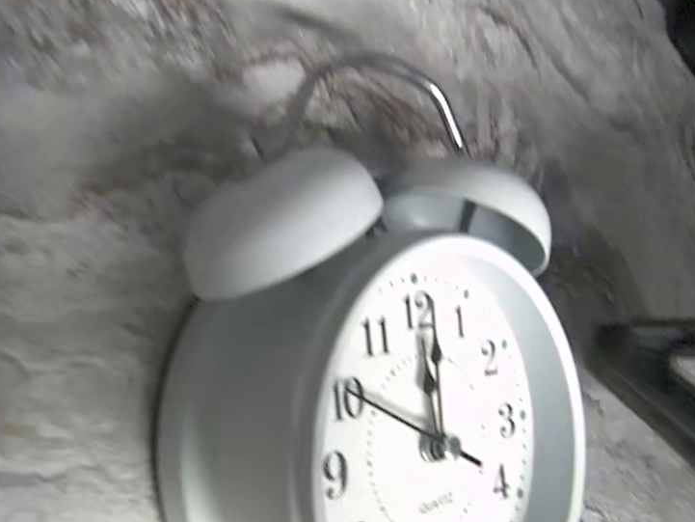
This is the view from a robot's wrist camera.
distance from camera to the point at x=415, y=423 - 165 mm
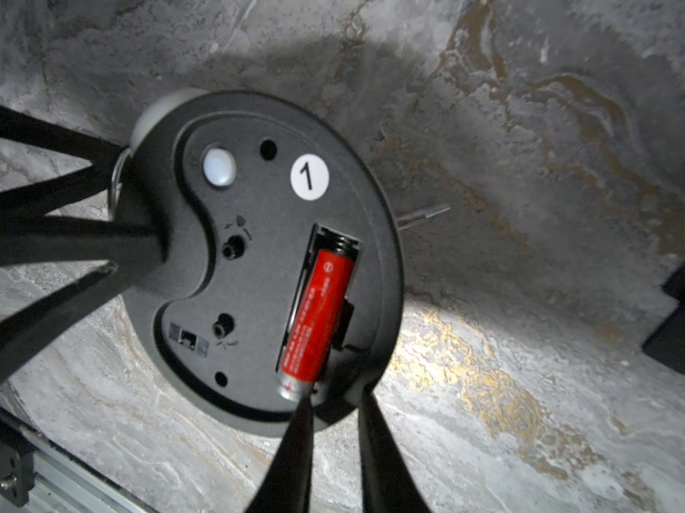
distance from camera to the point at x=430, y=425 - 147 mm
